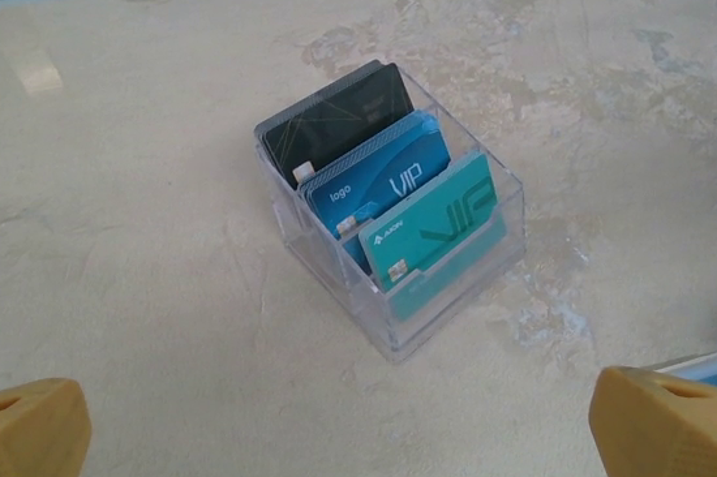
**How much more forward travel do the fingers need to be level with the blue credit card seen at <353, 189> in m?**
0.16 m

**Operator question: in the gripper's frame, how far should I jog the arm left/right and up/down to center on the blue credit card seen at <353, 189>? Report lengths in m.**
Right by 0.01 m, down by 0.03 m

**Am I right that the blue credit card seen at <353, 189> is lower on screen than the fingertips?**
No

